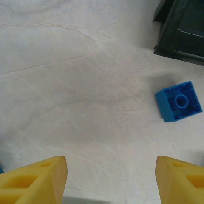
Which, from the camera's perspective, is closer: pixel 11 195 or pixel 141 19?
pixel 11 195

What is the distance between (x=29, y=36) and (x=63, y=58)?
0.137ft

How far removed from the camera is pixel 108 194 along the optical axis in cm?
15.4

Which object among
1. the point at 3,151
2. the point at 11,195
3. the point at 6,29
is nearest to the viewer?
the point at 11,195

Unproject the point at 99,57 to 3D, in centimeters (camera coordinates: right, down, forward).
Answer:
(-0.3, -4.7, 17.7)

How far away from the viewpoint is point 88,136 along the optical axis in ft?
0.53

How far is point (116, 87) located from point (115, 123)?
37mm

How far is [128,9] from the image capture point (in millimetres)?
191

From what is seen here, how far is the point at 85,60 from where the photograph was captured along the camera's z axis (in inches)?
6.90

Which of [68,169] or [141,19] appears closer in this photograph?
[68,169]

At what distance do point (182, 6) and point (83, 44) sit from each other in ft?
0.32

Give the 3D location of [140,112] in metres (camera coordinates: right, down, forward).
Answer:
(0.039, 0.011, 0.170)

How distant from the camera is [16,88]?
164mm

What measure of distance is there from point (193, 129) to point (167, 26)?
0.353ft

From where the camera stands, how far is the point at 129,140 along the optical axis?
165mm

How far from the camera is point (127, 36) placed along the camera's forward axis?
18.4cm

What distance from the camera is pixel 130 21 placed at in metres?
0.19

